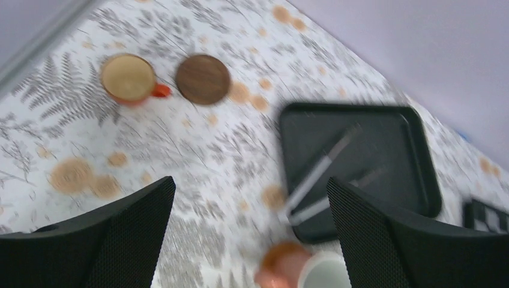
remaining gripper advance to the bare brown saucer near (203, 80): 26.3 cm
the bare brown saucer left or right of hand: left
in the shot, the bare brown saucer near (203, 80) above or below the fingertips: above
